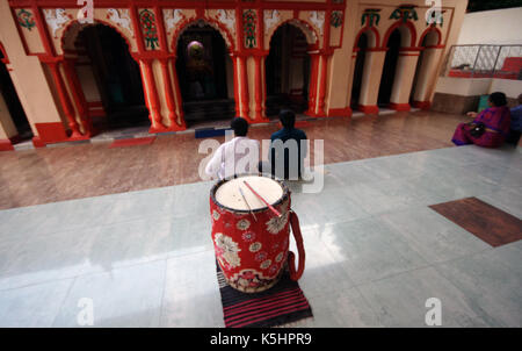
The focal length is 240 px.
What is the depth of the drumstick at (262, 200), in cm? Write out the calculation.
Edge pixels: (243, 181), (279, 216)
Actual size ≈ 33.1 cm
Size in the image = sqrt((279 - 243)^2 + (216 - 181)^2) = 50 px
Depth = focal length * actual size / size in the image = 240 * 33.1 / 50 = 158.9 cm
